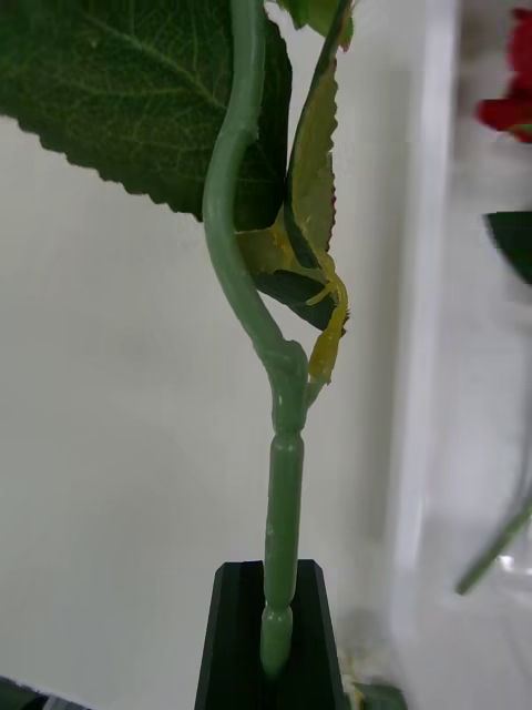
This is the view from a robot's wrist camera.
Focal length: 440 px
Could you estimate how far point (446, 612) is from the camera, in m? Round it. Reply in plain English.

Point (446, 612) is at a depth of 0.27 metres.

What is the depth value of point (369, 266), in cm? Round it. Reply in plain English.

Point (369, 266) appears at a camera distance of 25 centimetres.

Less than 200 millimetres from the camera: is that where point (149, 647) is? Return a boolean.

False

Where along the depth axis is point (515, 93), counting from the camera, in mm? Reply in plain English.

The camera sees point (515, 93) at a depth of 200 millimetres.

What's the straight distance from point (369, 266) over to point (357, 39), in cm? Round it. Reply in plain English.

The Euclidean distance from point (369, 266) to point (357, 39) measures 12 centimetres.

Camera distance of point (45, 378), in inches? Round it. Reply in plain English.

Looking through the camera, point (45, 378) is about 13 inches away.

